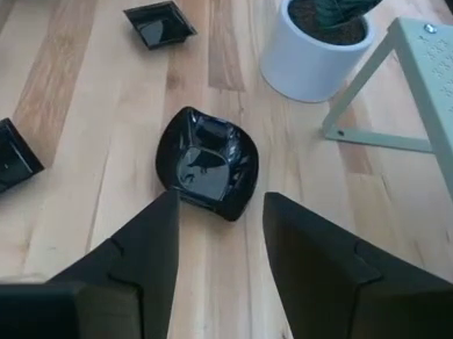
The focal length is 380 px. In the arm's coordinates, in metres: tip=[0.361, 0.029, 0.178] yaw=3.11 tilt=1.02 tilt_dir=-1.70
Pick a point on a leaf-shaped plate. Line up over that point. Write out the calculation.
Leaf-shaped plate: pixel (209, 164)
Where the gripper would land: (162, 336)
Gap right in the picture ≈ 0.032 m
Gap up in the picture ≈ 0.126 m
Picture right, in the arm's axes = (cos(yaw), sin(yaw)) = (cos(3.11), sin(3.11)) = (-1.000, 0.032)
Picture up, in the arm's axes = (-sin(yaw), cos(yaw)) = (-0.032, -1.000)
Move = gap right × picture right + gap up × picture up = 0.032 × (-1.000, 0.032) + 0.126 × (-0.032, -1.000) = (-0.036, -0.125) m
Goal = tip + move = (0.361, 0.029) + (-0.036, -0.125) = (0.325, -0.096) m
Length of the move = √((-0.036)² + (-0.125)²) = 0.130 m
Lined up already (within 0.02 m)? 0.130 ≥ 0.02, so no
